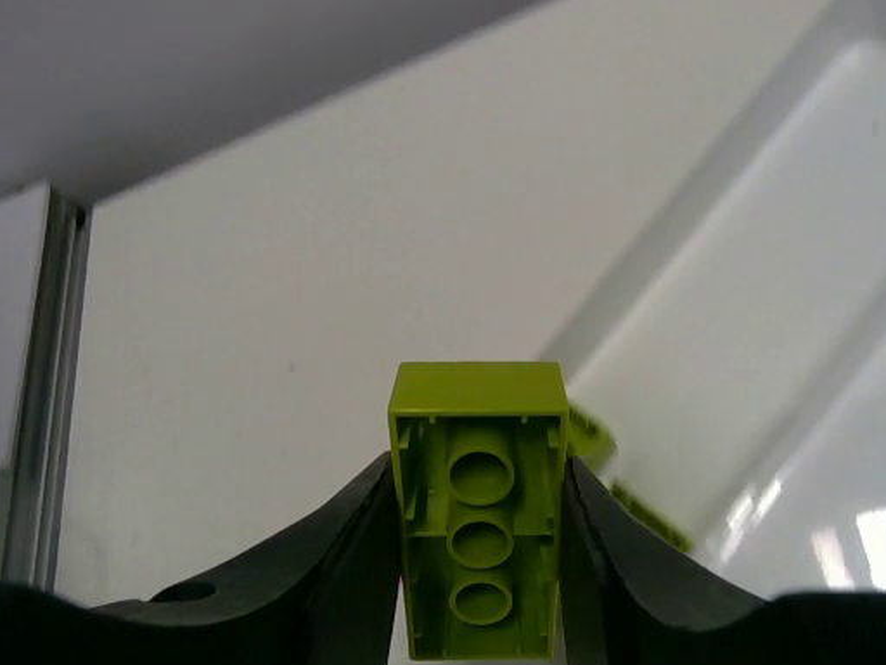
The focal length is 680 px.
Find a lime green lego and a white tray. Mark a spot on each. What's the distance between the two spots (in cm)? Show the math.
Lime green lego: at (475, 428), depth ≈ 12.4 cm
White tray: at (836, 413), depth ≈ 22.2 cm
Gap across the image ≈ 11.3 cm
Depth gap = 22.2 − 12.4 = 9.8 cm
Distance = √(gap across the image² + depth gap²) = √(11.3² + 9.8²) = 15.0 cm
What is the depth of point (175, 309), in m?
0.348
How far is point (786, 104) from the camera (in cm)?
26.2
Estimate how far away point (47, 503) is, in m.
0.333
